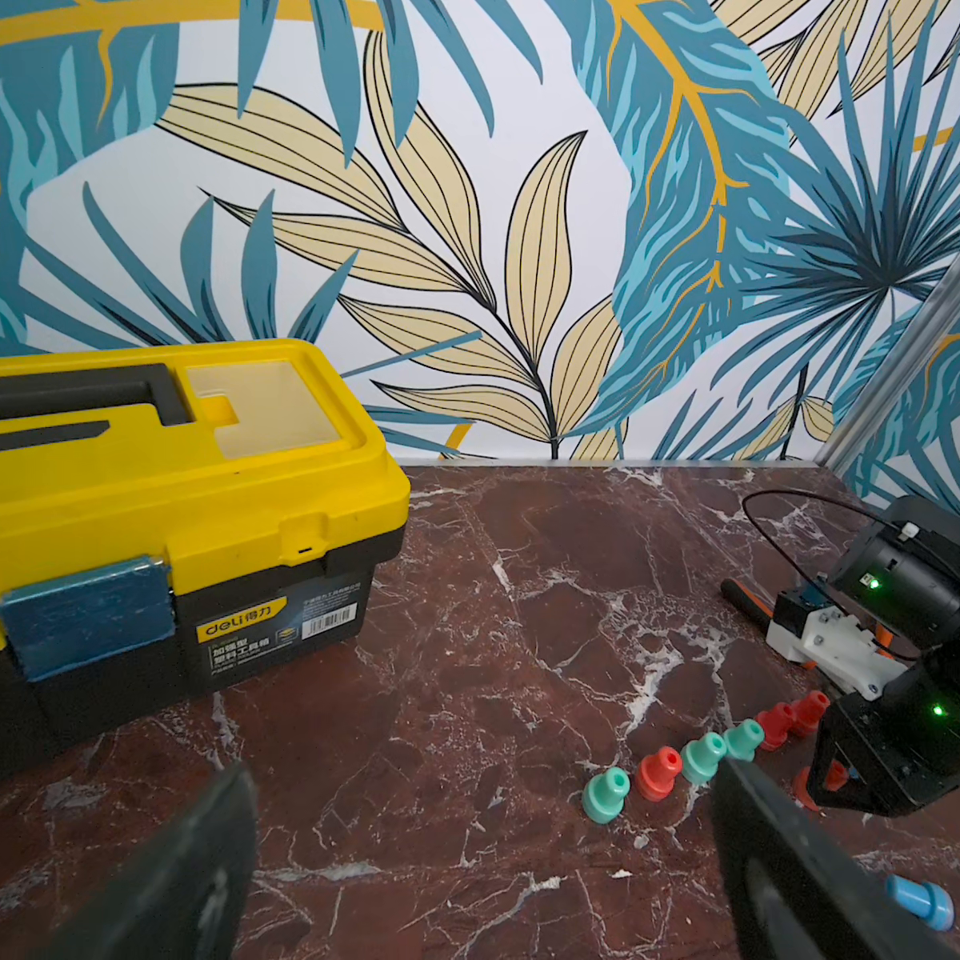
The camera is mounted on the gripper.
Input: Would the yellow toolbox located at (50, 498) remain out ahead of the end effector after it moves 10 in forward?
Output: No.
Input: Determine if the yellow toolbox located at (50, 498) is positioned left of the end effector.
Output: Yes.
